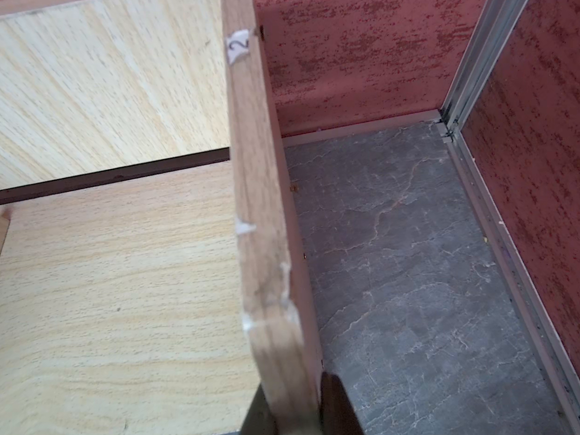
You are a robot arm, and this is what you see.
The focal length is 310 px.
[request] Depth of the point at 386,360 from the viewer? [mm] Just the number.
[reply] 383
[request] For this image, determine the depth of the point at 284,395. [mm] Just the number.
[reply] 73
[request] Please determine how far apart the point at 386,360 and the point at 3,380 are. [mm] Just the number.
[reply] 355
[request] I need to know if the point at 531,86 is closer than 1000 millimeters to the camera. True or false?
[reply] True.
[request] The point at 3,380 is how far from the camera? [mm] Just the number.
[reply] 173
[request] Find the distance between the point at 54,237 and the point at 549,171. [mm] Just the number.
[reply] 519
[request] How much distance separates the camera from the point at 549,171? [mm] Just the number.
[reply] 387
